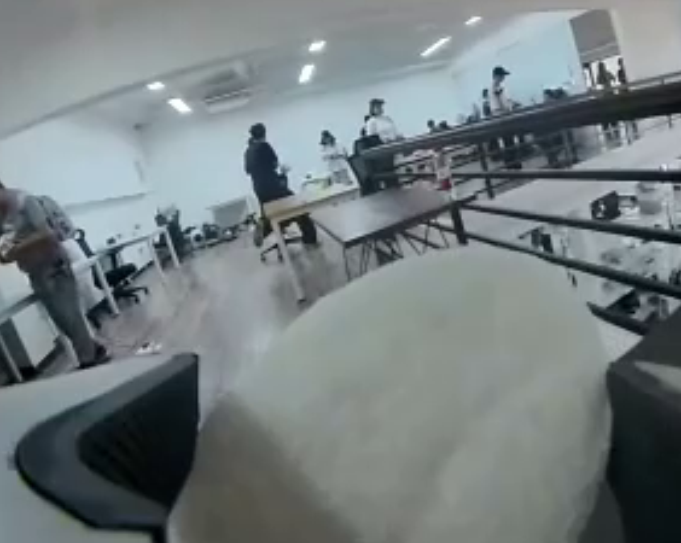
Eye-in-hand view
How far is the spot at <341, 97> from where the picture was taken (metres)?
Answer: 5.87m
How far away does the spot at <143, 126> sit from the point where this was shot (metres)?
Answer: 5.80m
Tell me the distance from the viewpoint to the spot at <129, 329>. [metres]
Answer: 3.56m
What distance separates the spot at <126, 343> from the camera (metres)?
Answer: 3.18m
